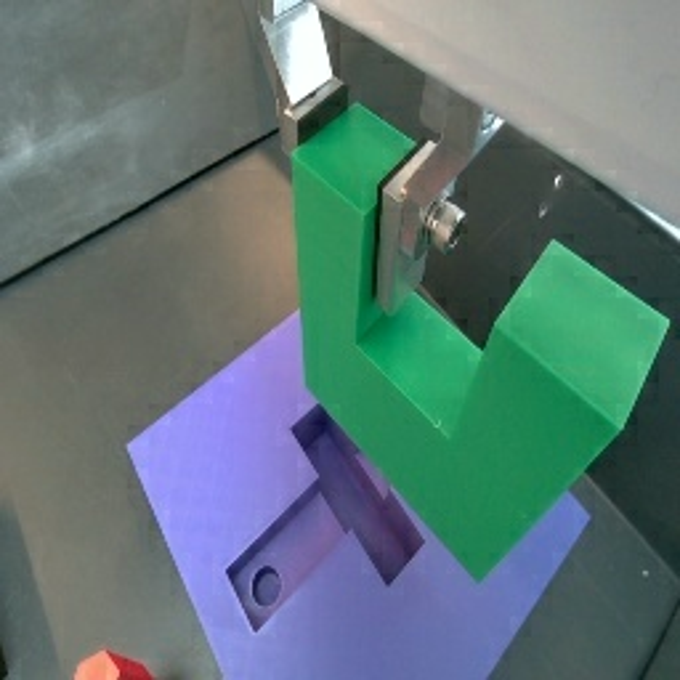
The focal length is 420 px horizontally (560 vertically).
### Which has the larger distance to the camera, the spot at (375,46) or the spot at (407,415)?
The spot at (375,46) lies farther out.

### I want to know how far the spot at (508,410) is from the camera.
Close to 11 centimeters.

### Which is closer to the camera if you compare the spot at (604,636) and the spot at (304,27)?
The spot at (304,27) is closer to the camera.

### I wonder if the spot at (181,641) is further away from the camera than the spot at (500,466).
Yes.

